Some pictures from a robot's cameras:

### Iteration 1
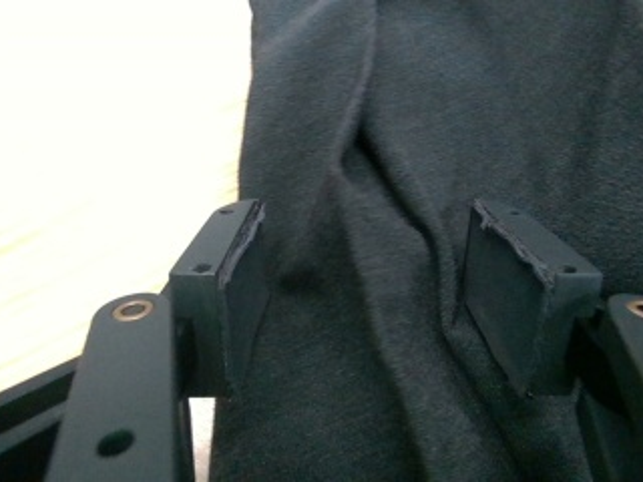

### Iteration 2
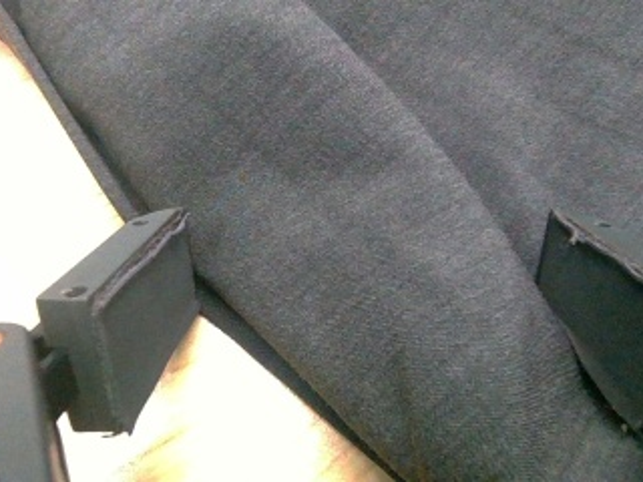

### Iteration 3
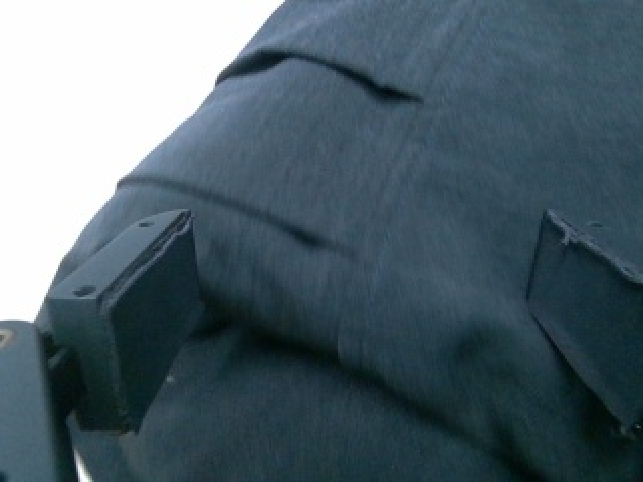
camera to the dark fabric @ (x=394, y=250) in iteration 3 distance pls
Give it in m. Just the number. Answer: 0.100
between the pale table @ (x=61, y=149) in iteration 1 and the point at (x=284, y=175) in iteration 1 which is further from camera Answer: pale table @ (x=61, y=149) in iteration 1
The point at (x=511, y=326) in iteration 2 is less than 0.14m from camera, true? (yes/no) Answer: yes
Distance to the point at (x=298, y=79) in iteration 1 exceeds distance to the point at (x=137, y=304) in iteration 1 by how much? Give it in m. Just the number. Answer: 0.058
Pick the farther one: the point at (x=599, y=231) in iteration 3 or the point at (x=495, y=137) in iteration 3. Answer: point at (x=495, y=137) in iteration 3
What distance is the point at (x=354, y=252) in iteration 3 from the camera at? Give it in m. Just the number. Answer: 0.101
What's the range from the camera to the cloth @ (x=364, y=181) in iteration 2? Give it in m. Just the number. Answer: 0.099
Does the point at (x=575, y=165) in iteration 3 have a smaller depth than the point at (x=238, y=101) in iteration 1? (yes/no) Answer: yes
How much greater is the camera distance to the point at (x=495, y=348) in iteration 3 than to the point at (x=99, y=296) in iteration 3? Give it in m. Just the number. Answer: 0.023
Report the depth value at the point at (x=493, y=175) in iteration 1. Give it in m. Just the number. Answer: 0.127
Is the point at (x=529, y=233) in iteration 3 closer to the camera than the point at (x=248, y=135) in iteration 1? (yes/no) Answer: yes
